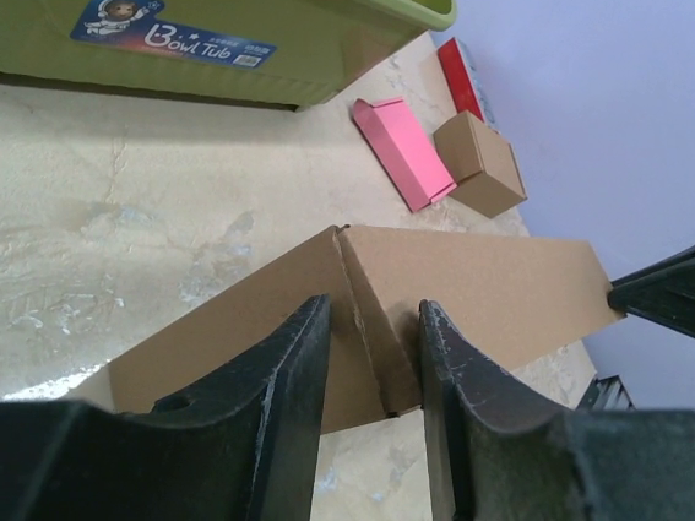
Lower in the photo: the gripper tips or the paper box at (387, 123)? The gripper tips
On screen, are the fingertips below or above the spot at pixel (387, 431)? Above
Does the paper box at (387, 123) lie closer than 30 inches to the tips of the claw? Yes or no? Yes
